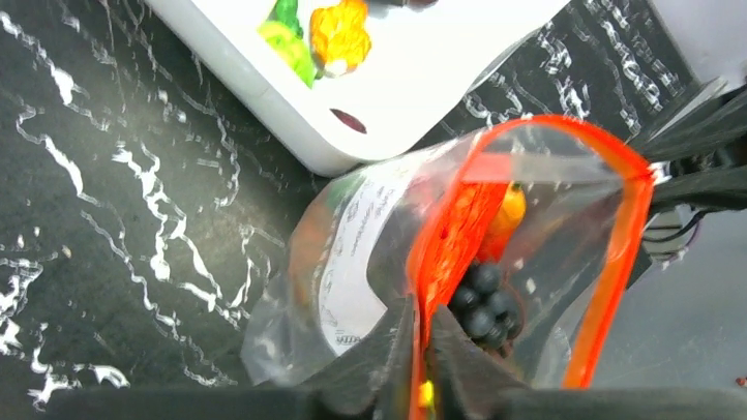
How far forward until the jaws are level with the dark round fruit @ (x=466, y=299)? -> about 59 millimeters
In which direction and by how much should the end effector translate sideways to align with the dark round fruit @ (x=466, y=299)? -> right: 24 millimeters
